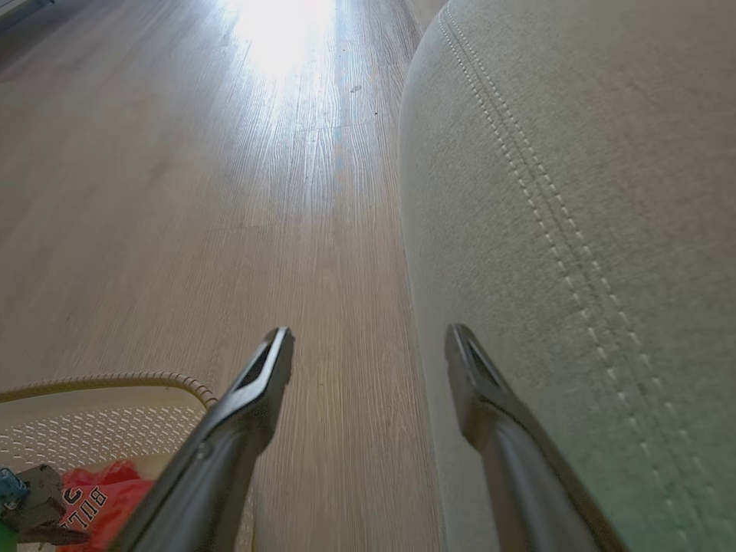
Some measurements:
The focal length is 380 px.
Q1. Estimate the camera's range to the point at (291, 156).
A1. 77.8 cm

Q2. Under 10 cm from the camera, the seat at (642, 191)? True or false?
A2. false

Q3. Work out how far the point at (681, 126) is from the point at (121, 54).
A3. 163.4 cm

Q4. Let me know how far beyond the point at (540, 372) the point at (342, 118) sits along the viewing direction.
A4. 71.8 cm

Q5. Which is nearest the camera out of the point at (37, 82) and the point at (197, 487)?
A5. the point at (197, 487)

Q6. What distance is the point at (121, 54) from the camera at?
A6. 126.7 cm

